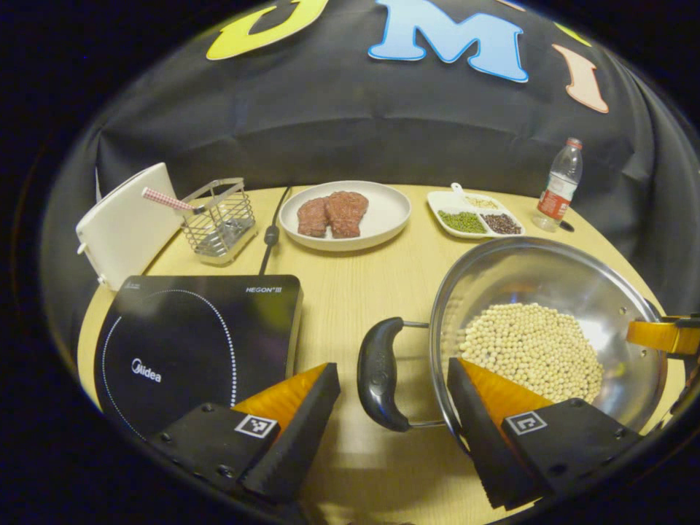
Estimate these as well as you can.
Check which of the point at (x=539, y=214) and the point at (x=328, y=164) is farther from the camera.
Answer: The point at (x=328, y=164)
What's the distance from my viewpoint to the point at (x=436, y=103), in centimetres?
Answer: Approximately 33.8 cm
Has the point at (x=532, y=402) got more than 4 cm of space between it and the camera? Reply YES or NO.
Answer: YES
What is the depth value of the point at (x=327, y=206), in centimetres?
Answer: Approximately 38.5 cm
